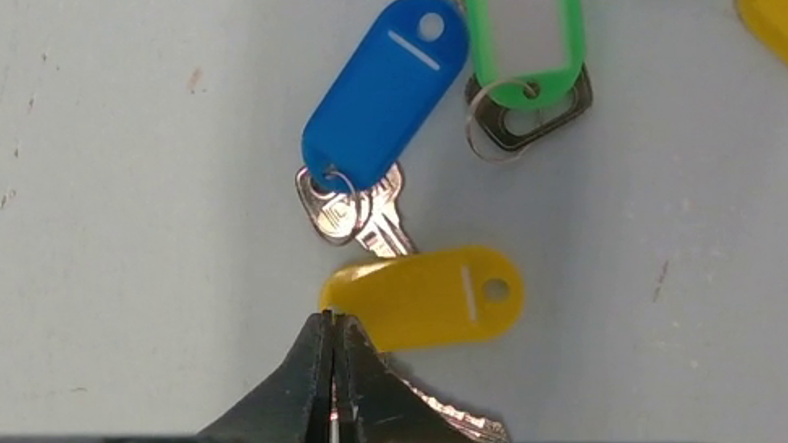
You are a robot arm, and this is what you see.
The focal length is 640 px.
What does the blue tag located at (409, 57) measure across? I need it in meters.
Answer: about 0.022 m
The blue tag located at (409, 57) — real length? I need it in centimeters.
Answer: about 5.0 cm
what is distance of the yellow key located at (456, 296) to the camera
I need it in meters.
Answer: about 0.148 m
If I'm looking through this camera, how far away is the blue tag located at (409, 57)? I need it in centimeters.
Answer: about 14.1 cm
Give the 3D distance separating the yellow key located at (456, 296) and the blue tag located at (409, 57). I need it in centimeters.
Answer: about 5.5 cm
